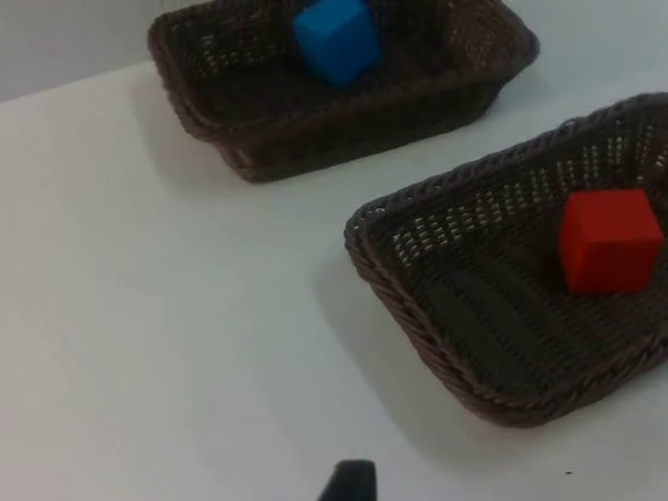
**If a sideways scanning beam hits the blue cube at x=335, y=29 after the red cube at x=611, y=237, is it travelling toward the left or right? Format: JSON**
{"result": "left"}

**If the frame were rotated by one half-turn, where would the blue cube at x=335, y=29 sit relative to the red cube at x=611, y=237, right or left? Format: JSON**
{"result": "right"}

